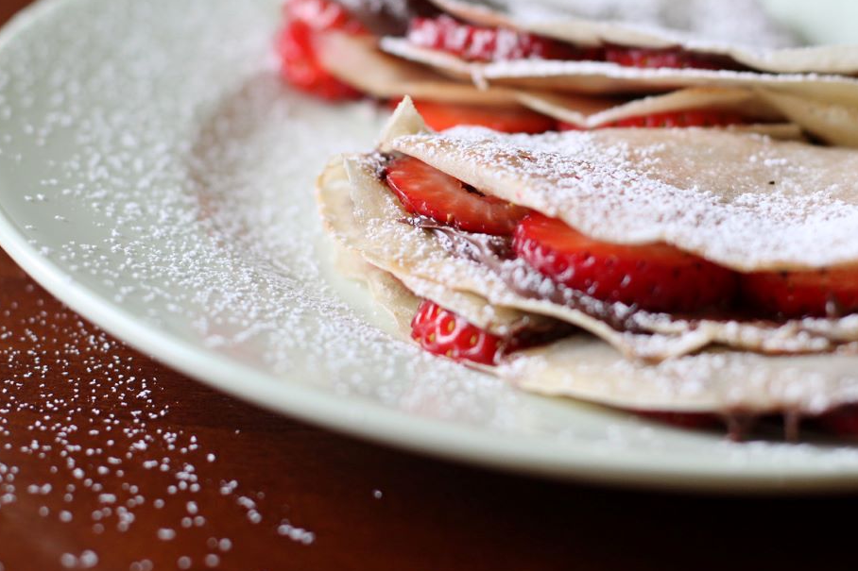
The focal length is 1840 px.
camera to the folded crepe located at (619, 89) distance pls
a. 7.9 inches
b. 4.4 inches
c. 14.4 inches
c

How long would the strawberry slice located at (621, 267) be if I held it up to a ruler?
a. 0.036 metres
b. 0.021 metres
a

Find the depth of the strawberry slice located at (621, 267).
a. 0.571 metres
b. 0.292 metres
b

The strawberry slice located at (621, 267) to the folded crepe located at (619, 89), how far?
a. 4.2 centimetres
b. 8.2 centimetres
b

